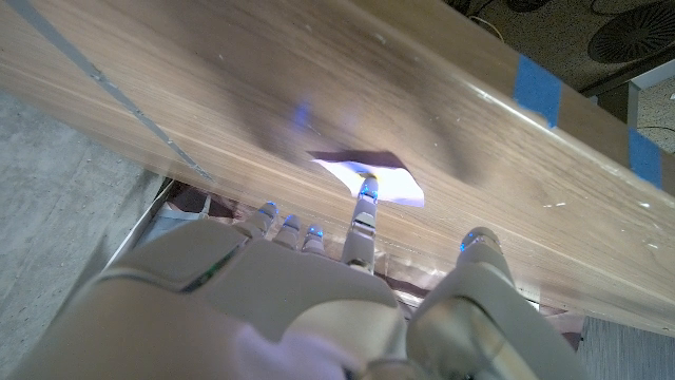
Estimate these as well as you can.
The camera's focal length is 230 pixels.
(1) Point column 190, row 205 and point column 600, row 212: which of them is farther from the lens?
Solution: point column 190, row 205
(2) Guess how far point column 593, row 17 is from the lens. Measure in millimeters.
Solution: 799
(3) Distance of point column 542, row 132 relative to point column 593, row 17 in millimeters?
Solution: 1179
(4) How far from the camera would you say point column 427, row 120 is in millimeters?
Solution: 110
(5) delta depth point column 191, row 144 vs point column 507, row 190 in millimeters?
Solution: 121
